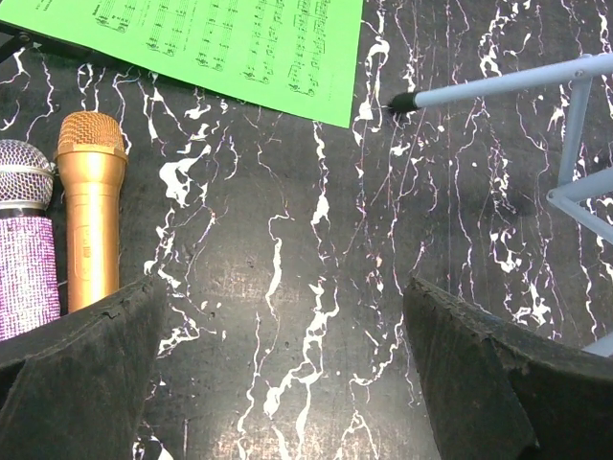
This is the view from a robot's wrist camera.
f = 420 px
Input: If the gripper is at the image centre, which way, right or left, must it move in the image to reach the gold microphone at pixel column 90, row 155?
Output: Left.
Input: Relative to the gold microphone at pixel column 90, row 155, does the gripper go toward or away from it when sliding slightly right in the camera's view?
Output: Away from.
